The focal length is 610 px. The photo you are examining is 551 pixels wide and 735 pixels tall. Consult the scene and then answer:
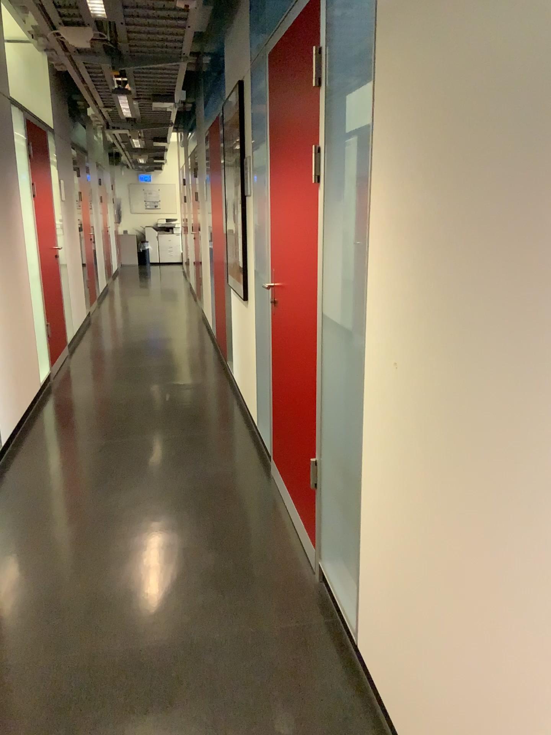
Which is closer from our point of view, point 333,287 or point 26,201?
point 333,287

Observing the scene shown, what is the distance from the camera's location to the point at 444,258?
1.19 m

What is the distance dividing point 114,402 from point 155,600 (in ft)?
8.57

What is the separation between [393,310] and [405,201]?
261 millimetres

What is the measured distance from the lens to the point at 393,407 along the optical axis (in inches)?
59.9

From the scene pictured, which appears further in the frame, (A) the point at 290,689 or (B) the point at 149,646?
(B) the point at 149,646

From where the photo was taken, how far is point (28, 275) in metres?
4.25

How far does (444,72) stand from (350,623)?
1.56 metres

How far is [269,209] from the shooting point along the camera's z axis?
9.32 ft

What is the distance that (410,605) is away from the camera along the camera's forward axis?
1.45 m

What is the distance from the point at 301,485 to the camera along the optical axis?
2.73 metres

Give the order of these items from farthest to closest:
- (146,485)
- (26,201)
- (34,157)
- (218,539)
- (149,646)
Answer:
(34,157) > (26,201) > (146,485) > (218,539) > (149,646)

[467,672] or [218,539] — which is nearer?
[467,672]

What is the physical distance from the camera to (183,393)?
487 centimetres

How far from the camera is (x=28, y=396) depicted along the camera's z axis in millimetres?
4180

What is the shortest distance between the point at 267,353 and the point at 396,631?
1781 millimetres

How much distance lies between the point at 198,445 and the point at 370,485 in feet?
7.21

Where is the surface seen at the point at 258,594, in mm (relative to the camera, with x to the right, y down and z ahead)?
(-61, 892, 2322)

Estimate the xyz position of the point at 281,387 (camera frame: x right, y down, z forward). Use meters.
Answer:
(0.03, 0.14, 2.94)

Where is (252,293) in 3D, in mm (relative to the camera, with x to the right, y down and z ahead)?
(-128, -392, 3596)

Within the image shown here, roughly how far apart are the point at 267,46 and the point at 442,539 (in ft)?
7.62

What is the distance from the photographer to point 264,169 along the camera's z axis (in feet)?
9.75

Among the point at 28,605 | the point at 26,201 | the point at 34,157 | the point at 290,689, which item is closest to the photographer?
the point at 290,689
